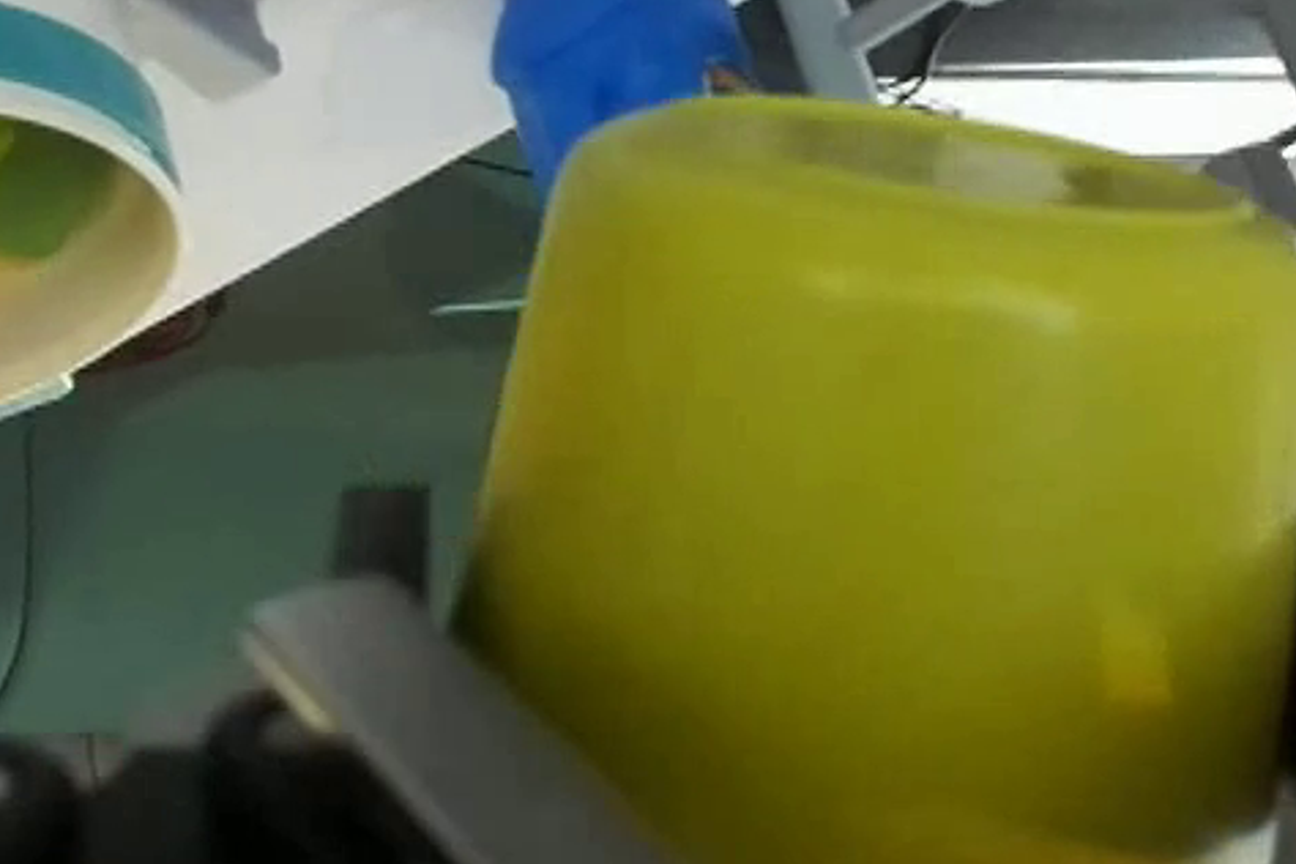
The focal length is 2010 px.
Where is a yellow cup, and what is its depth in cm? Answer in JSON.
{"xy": [917, 373], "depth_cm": 11.8}
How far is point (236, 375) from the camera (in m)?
2.016
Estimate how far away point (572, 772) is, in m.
0.105
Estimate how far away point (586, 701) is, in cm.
12.8
